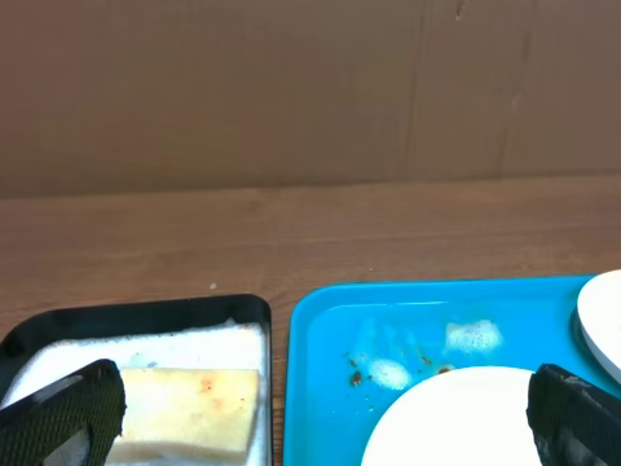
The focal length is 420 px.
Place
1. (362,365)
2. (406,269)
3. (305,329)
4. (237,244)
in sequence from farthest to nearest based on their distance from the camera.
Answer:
1. (237,244)
2. (406,269)
3. (305,329)
4. (362,365)

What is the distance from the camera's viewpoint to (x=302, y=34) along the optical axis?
516 mm

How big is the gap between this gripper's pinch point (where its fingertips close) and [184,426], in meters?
0.179

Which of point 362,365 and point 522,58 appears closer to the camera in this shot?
point 362,365

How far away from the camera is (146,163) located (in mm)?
611

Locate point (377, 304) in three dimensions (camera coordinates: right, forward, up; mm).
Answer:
(60, 373, -64)

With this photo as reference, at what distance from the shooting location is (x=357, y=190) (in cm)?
59.9

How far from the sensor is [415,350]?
0.324 meters

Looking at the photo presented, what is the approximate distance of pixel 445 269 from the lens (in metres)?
0.422

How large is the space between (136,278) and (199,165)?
0.234 meters

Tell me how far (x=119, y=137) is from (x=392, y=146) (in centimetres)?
38.1

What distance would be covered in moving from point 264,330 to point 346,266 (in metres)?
0.134

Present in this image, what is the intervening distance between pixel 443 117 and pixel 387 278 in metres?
0.280

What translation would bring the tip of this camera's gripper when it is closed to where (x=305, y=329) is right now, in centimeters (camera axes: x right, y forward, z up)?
(-0.6, 25.1, -4.5)

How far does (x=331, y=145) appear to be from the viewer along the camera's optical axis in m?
0.594

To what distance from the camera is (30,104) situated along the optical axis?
568mm

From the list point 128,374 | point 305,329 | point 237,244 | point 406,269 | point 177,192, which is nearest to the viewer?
point 128,374

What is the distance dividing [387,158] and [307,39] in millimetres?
194

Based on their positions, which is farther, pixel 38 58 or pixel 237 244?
pixel 38 58

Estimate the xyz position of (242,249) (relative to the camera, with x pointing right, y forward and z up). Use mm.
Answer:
(-75, 471, -18)

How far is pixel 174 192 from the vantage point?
61.7 centimetres

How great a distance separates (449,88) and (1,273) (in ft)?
1.864

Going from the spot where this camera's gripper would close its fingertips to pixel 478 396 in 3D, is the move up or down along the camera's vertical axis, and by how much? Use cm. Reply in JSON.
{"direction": "down", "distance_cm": 7.4}

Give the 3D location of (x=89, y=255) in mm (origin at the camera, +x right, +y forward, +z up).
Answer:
(-244, 472, -25)

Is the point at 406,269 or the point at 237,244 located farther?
the point at 237,244

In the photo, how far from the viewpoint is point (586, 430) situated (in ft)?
0.240

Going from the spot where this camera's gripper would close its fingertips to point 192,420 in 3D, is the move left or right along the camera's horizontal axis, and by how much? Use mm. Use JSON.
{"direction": "left", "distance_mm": 71}
